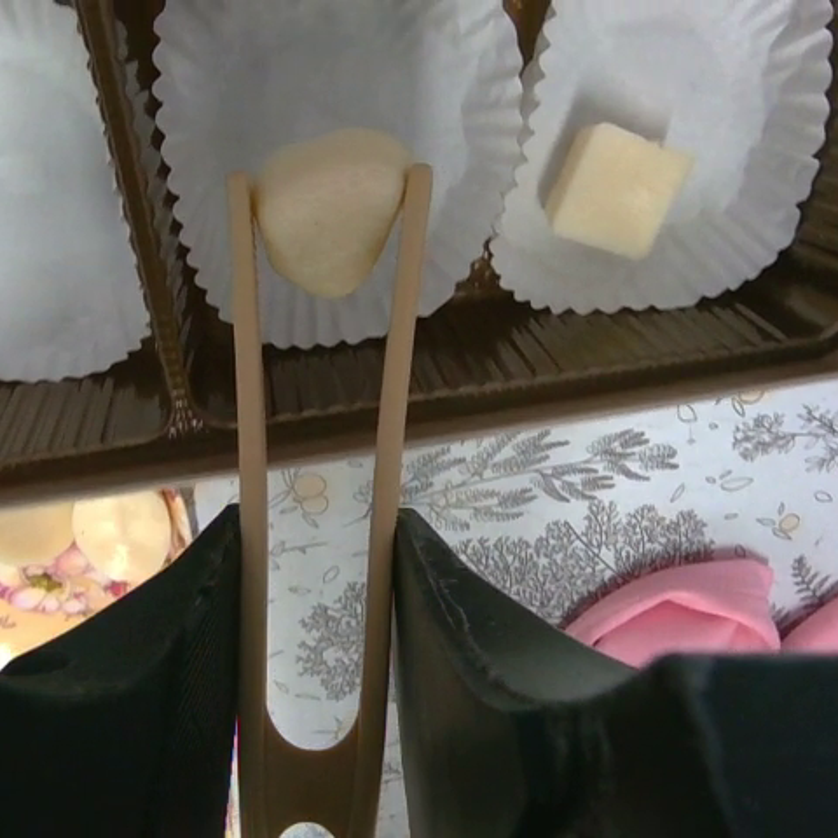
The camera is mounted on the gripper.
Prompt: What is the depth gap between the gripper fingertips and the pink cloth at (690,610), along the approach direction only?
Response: Approximately 3.9 cm

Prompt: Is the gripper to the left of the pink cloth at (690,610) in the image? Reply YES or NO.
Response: YES

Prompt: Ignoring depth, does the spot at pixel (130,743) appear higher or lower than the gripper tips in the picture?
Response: Lower

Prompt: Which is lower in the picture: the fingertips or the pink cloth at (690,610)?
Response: The pink cloth at (690,610)

